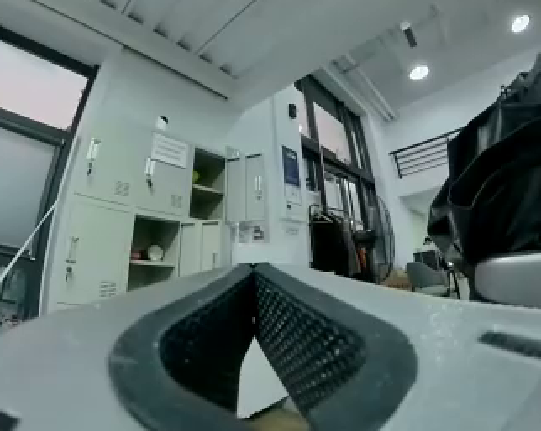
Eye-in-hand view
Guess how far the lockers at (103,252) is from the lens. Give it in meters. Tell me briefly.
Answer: About 1.01 meters from the camera.
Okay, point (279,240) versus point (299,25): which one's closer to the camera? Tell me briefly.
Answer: Point (299,25), I think.
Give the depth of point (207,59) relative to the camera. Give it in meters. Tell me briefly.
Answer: 1.97 meters from the camera.
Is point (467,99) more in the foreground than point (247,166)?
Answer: No.
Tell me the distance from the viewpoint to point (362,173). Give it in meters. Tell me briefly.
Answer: Looks like 5.20 meters.
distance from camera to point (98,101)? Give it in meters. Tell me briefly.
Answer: 1.37 meters from the camera.
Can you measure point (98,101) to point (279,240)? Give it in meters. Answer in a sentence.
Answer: That's roughly 2.00 meters.
